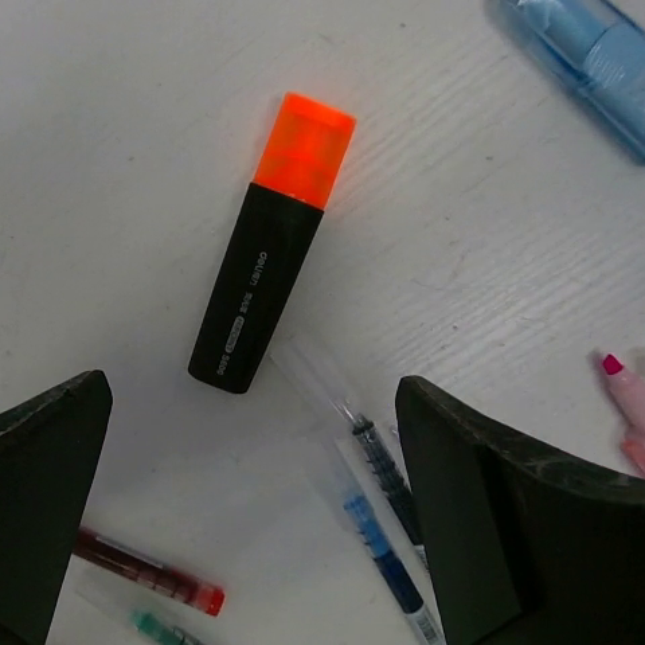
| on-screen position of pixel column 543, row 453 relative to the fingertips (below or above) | below |
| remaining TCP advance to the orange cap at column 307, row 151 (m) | 0.07 |
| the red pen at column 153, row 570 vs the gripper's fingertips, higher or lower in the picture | lower |
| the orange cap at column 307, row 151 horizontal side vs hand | right |
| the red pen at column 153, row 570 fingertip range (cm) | 11 |
